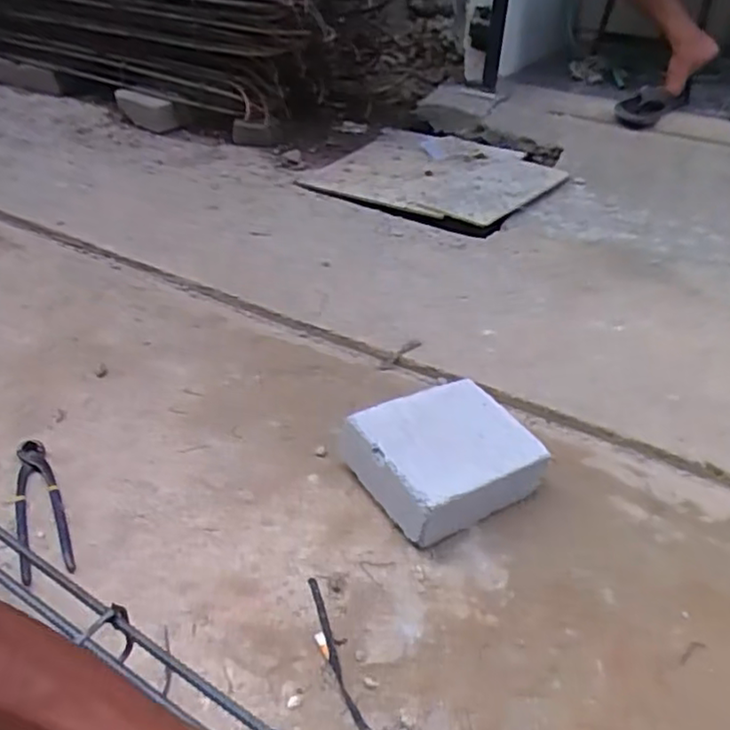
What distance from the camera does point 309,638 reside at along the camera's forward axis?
2.230ft

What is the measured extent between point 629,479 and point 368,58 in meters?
1.743

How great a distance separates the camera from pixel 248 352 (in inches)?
43.08

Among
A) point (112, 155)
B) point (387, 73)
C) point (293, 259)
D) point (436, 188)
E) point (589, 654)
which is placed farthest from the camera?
point (387, 73)

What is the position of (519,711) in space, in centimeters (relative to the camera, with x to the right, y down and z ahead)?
(14.7, 33.2, 63.7)

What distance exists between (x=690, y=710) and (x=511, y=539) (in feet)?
0.807

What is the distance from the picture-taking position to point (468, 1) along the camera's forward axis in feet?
6.268

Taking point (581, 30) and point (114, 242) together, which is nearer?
point (114, 242)

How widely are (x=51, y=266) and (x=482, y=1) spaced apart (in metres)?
1.330

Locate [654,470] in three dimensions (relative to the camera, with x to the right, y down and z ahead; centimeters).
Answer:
(39.3, 14.3, 90.2)

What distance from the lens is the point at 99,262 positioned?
135.1 centimetres

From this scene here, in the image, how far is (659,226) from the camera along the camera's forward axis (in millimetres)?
1520

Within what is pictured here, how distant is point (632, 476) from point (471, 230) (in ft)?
2.403

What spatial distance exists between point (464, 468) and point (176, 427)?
16.26 inches

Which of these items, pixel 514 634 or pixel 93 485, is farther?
pixel 93 485

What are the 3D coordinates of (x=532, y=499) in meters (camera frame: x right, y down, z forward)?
(0.214, 0.172, 0.851)

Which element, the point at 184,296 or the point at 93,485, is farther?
the point at 184,296

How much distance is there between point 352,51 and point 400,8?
196 mm

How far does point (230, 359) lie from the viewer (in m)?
1.072

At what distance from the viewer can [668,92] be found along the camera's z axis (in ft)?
6.042

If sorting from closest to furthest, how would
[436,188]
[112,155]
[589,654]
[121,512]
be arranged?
[589,654]
[121,512]
[436,188]
[112,155]

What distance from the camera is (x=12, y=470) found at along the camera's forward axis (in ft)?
2.785

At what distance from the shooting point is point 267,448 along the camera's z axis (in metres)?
0.903
